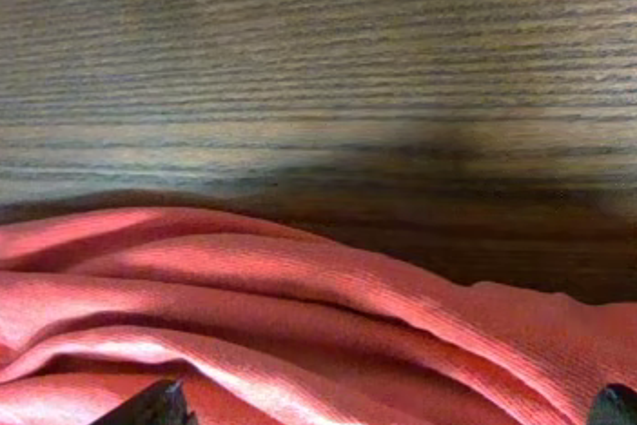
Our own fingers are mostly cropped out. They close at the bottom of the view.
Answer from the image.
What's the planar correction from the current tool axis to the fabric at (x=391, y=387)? 0.1 centimetres to the right, then 2.4 centimetres down
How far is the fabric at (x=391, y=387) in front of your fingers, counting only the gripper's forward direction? 3.2 centimetres
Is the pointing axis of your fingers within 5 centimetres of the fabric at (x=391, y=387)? yep
